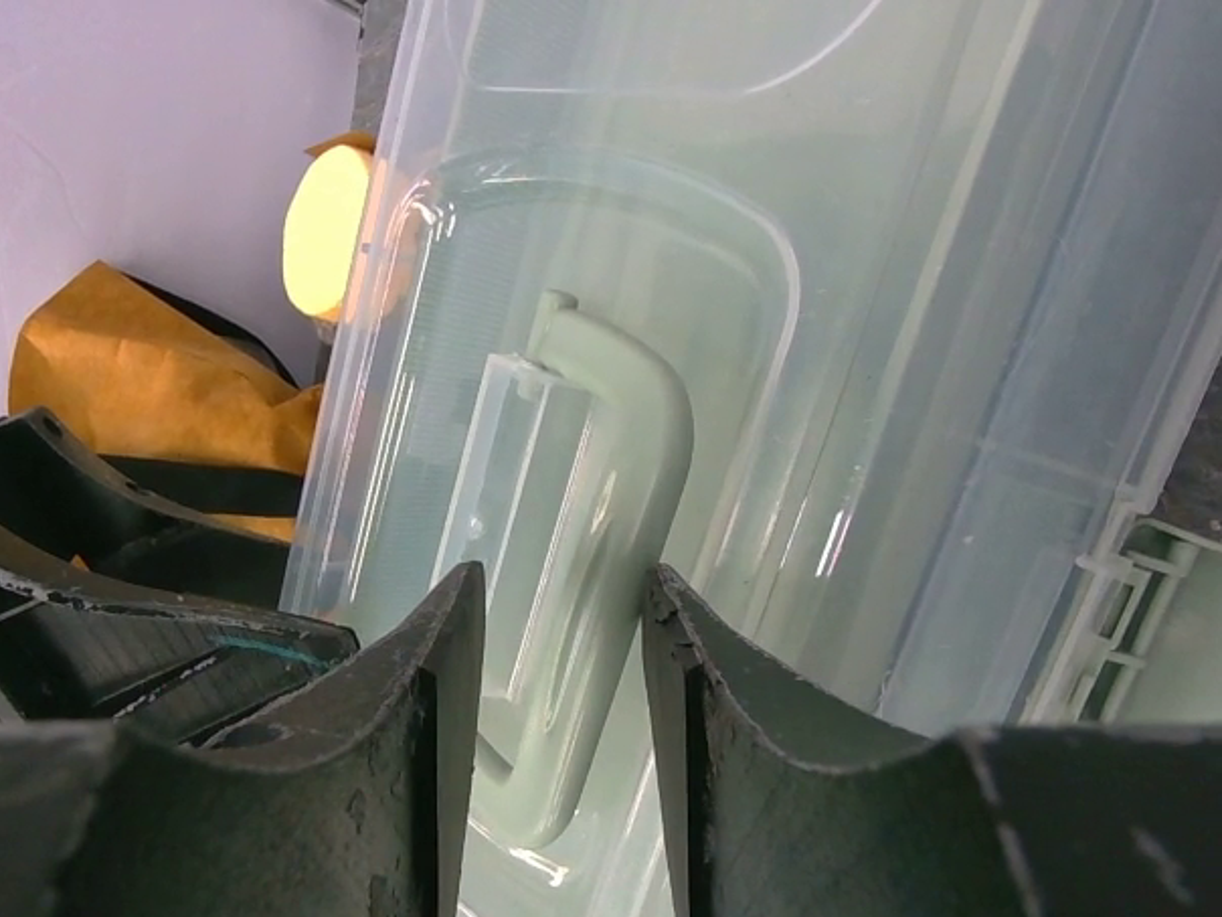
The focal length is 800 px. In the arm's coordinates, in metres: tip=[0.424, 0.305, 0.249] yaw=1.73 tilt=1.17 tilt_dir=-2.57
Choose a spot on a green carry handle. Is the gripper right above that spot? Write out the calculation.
Green carry handle: at (626, 436)
Going straight down, the gripper lands at: (625, 581)
Error right in the picture ~ 0.000 m
Error up in the picture ~ 0.030 m
Picture right, in the arm's axes = (cos(yaw), sin(yaw)) = (cos(1.73), sin(1.73)) = (-0.159, 0.987)
Picture up, in the arm's axes = (-sin(yaw), cos(yaw)) = (-0.987, -0.159)
Move = error right * picture right + error up * picture up = 0.000 * (-0.159, 0.987) + 0.030 * (-0.987, -0.159) = (-0.030, -0.005) m
Goal = tip + move = (0.424, 0.305) + (-0.030, -0.005) = (0.394, 0.300) m
Length of the move = sqrt((-0.030)**2 + (-0.005)**2) = 0.030 m
Lined up (within 0.02 m)? 0.030 >= 0.02, so no
